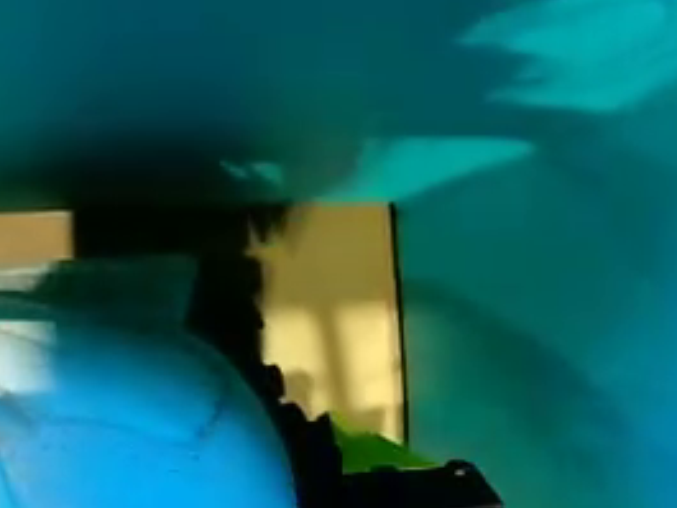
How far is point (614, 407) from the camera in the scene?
84mm

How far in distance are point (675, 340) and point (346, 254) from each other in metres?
0.116

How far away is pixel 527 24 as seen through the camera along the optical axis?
5.7 centimetres

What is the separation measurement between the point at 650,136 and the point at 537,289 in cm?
4.3

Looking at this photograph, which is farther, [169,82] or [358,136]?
[358,136]

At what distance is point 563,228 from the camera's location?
9.8cm

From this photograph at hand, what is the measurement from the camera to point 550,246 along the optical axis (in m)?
0.102

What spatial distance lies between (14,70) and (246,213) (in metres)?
0.110

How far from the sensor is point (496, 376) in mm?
123

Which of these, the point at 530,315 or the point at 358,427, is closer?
the point at 530,315

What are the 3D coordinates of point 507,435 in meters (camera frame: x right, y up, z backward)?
(0.040, -0.043, -0.118)

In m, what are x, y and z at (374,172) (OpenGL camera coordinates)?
(0.009, 0.020, -0.134)

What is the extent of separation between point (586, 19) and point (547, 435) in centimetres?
8.2

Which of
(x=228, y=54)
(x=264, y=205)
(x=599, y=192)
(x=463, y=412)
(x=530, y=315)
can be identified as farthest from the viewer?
(x=264, y=205)

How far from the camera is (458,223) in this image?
0.139 meters

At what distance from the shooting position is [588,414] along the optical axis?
0.091 meters

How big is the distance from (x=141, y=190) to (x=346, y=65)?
0.266ft

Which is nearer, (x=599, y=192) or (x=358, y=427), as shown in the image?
(x=599, y=192)

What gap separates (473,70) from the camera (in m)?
0.071

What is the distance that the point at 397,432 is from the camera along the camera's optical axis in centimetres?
17.7

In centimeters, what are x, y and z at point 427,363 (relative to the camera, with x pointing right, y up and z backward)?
(2.7, -3.3, -16.0)

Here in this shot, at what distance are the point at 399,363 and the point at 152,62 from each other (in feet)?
0.457

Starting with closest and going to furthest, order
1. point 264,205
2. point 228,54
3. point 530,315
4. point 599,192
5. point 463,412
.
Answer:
1. point 228,54
2. point 599,192
3. point 530,315
4. point 463,412
5. point 264,205
